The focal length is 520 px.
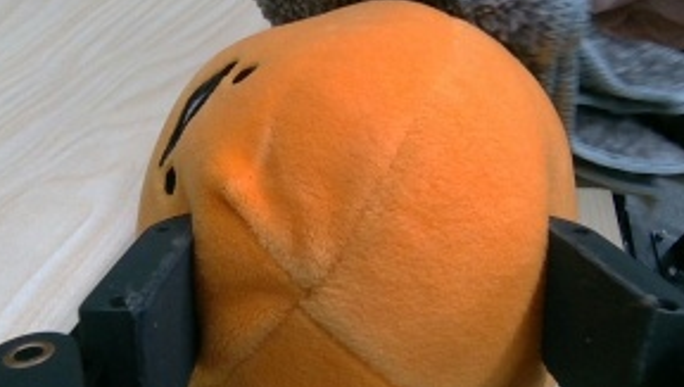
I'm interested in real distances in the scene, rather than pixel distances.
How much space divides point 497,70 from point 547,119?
0.015m

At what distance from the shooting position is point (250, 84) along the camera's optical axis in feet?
0.293

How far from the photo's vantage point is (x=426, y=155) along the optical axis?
3.04 inches

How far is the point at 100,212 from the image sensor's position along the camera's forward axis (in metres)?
0.198

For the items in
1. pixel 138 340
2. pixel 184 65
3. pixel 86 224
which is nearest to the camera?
pixel 138 340

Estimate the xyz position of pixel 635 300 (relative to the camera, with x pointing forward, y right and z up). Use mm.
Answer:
(70, 39, -14)

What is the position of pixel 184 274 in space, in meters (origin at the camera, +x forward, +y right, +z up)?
(0.081, -0.025, -0.013)

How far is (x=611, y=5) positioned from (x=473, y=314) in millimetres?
156

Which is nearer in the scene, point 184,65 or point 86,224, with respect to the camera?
point 86,224

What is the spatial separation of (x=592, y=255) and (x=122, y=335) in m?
0.069

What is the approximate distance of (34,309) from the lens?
0.533 feet

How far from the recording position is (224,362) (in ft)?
0.275

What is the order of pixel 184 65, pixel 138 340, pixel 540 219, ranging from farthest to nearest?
pixel 184 65, pixel 540 219, pixel 138 340

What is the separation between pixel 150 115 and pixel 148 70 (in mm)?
40

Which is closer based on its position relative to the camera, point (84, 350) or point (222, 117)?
point (84, 350)

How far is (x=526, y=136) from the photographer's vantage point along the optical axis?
8.6 cm

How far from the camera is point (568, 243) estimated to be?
3.31 inches

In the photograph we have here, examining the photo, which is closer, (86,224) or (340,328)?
(340,328)

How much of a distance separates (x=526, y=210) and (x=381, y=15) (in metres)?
0.041

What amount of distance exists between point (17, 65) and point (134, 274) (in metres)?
0.234

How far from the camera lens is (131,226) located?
0.646ft

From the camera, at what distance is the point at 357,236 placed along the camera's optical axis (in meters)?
0.076

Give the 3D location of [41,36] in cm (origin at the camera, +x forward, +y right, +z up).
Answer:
(27.1, -16.1, 8.4)
